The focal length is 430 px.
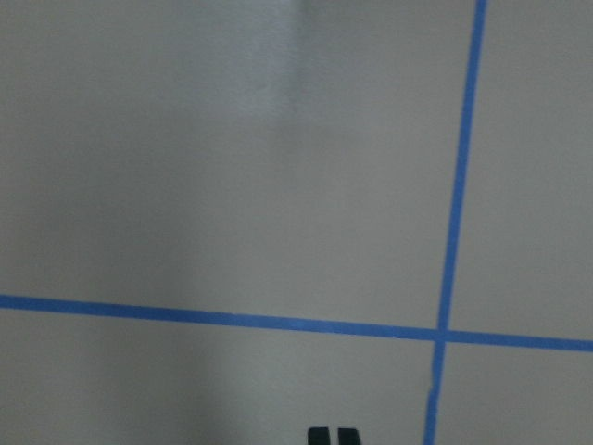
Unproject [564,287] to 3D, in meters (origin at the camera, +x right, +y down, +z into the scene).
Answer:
(0.230, 0.058, 0.368)

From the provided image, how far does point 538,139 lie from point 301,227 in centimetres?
21.7

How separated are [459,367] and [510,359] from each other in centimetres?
4.7

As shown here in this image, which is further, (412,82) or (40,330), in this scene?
(412,82)

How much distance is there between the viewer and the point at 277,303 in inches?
13.34

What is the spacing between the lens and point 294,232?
34.0cm

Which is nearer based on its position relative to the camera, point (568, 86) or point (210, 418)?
point (210, 418)

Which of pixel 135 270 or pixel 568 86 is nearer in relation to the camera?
pixel 135 270

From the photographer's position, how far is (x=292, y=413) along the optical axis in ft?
1.120

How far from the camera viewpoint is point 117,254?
32.4 centimetres

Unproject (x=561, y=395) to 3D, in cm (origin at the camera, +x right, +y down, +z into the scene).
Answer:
(22.8, 15.1, 36.9)

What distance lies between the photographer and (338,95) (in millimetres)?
344

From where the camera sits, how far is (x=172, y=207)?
1.079 feet

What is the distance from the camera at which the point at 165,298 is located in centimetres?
32.8

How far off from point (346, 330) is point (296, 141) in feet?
0.514

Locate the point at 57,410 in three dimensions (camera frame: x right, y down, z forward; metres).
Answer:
(-0.179, 0.142, 0.319)

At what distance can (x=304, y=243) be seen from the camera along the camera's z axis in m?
0.341

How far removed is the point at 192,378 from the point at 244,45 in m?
0.262

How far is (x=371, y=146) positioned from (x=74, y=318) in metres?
0.264

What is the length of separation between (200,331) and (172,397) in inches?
2.14

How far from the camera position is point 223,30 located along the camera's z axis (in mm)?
333
